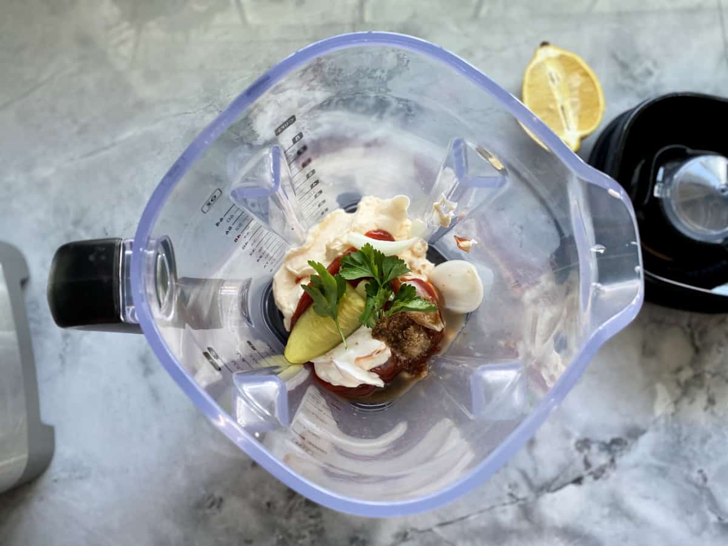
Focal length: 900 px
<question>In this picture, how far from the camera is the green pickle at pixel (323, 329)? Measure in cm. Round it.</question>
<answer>Close to 43 cm.</answer>
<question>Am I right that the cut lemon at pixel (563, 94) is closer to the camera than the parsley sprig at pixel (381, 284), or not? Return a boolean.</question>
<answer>false</answer>
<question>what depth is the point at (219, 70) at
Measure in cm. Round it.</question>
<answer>That's 54 cm.</answer>
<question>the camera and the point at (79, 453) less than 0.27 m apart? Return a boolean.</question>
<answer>false</answer>
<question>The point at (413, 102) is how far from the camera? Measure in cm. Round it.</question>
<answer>That's 45 cm.</answer>
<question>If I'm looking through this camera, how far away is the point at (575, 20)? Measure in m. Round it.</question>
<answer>Roughly 0.56 m from the viewpoint.</answer>
